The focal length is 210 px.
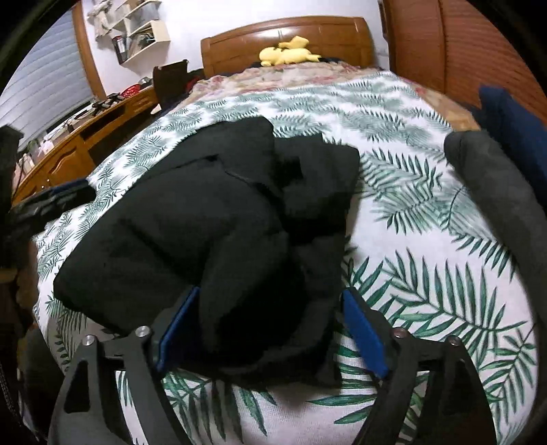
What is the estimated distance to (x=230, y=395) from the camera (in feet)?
0.31

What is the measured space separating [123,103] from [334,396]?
188.8 centimetres

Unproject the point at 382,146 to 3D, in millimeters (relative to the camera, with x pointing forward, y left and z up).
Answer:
(255, -156, 123)

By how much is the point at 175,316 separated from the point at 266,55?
166.4 centimetres

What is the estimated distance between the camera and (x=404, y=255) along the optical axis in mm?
139

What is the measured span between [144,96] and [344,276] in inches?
78.78

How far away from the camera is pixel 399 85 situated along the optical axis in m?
0.42

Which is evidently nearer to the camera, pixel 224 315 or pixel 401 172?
pixel 224 315

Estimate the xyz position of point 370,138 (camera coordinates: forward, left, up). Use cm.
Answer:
(27.6, -15.0, 14.4)

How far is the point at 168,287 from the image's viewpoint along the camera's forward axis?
0.12m

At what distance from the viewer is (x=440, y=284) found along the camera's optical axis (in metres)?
0.11

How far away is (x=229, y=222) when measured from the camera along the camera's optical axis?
0.382 ft

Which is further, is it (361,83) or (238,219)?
(361,83)

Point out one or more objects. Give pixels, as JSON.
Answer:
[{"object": "wooden desk", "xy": [85, 130]}]

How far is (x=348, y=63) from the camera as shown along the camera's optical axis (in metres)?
1.13

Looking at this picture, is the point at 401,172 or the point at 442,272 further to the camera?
the point at 401,172

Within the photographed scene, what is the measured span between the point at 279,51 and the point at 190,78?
0.73 metres

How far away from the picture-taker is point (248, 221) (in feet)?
0.39
